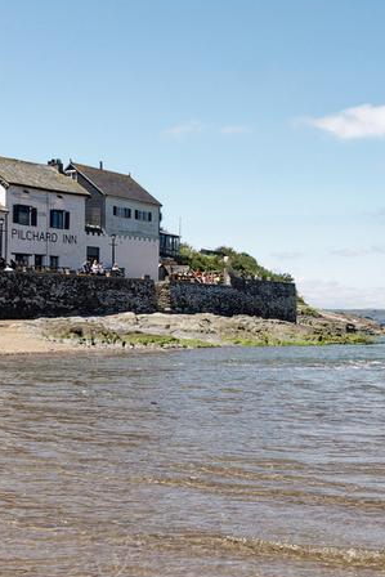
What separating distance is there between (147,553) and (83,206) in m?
62.3

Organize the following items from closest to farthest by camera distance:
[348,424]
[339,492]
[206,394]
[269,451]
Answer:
[339,492] → [269,451] → [348,424] → [206,394]

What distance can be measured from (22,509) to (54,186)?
58859 millimetres

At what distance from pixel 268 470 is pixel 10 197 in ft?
178

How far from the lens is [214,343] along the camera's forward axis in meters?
50.5

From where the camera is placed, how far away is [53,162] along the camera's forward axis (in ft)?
249

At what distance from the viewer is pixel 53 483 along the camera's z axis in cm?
864

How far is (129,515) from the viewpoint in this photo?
23.6ft

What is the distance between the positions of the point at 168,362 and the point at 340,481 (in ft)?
79.1

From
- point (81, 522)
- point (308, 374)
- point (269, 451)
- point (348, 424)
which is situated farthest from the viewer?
point (308, 374)

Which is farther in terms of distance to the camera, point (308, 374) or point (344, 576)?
point (308, 374)

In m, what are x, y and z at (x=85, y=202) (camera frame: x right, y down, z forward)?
(-10.15, -7.92, 71.10)

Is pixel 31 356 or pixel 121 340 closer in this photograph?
pixel 31 356

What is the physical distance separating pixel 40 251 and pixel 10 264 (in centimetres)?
786

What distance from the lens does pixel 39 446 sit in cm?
1134

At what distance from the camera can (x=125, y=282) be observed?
199 feet

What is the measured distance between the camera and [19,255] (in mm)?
60891

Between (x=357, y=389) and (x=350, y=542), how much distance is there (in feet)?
56.4

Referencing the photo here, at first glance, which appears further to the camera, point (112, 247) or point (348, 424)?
point (112, 247)

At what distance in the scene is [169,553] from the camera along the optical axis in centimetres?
604

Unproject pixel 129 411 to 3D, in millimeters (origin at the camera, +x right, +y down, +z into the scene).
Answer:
(-1392, 2722, 15943)

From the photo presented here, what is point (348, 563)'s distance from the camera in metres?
5.83

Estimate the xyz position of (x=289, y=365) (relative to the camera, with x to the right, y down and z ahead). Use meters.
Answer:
(4.60, 3.69, 34.74)
